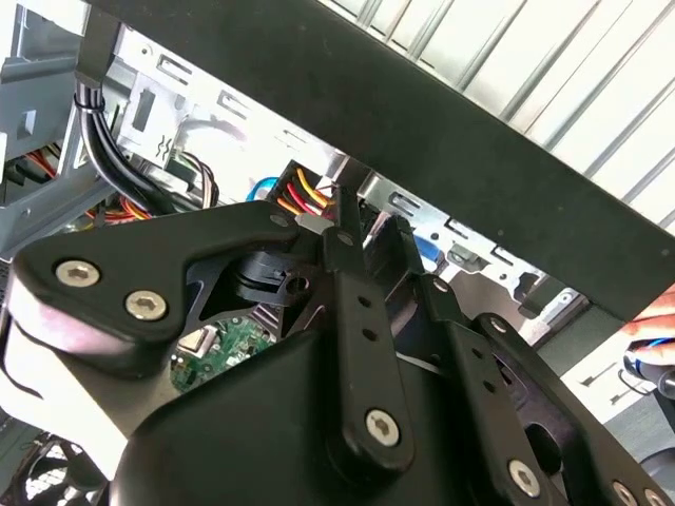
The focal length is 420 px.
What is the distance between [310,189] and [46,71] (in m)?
0.191

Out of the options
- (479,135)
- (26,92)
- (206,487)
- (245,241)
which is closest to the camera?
(206,487)

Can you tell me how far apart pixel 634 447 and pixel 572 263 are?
6.695 feet

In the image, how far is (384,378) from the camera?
74 mm

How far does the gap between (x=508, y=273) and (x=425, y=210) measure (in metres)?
0.052

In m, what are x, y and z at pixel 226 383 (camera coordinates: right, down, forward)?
(-0.018, 0.021, 0.067)

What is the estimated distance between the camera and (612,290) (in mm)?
158

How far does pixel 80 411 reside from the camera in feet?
0.213

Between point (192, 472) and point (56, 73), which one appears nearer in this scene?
point (192, 472)

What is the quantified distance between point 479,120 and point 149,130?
0.686ft

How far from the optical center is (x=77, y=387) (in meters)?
0.064

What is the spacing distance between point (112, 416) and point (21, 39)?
0.154 metres

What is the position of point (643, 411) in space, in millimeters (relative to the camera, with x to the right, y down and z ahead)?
(1167, 612, 1567)

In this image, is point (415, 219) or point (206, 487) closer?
point (206, 487)

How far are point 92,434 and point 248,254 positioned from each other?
0.050 meters

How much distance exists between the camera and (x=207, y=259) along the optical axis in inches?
3.52

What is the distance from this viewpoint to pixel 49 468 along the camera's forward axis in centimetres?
35.4

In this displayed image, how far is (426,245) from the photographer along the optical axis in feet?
0.568

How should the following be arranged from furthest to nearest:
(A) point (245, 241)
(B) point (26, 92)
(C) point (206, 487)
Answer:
(B) point (26, 92) > (A) point (245, 241) > (C) point (206, 487)

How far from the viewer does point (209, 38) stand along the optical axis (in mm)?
129

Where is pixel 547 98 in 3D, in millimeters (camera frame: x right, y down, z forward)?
(148, -107, 290)

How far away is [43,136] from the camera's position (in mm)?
270

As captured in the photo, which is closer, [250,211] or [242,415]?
[242,415]
